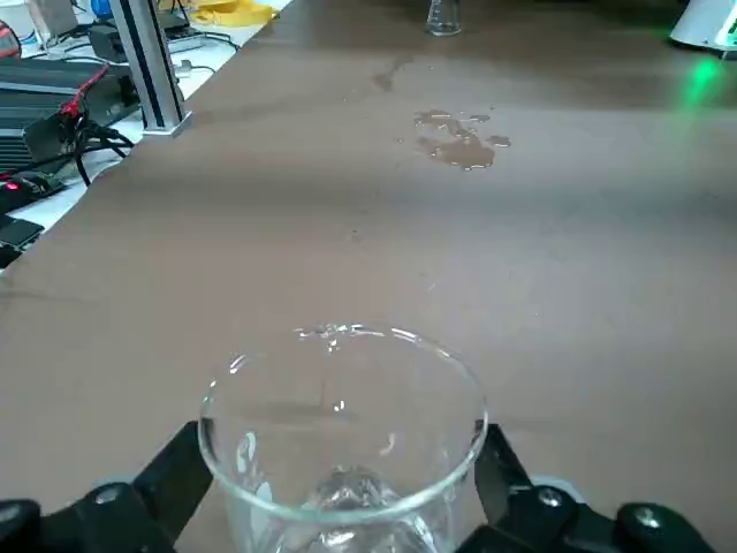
forward distance from the gripper tips along the approach axis to the liquid at pixel (357, 489): 1.2in.
the liquid at pixel (357, 489) up/down from approach axis (gripper frame): Down: 1.6in.
